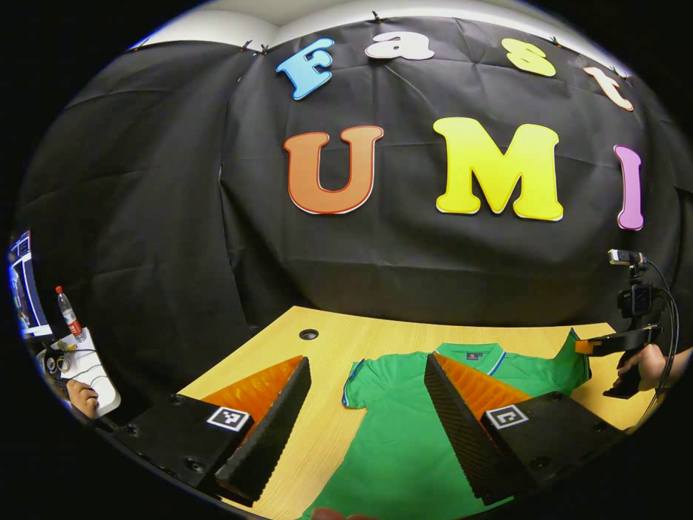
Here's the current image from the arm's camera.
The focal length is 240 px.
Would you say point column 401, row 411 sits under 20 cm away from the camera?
no
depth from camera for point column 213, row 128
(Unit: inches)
It's about 24.3 in away.
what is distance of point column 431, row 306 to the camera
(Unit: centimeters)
About 60.7 cm.
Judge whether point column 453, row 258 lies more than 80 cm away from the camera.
no
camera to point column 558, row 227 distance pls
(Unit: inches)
Around 16.5 in.
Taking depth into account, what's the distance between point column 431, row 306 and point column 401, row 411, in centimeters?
Around 35.5 cm.
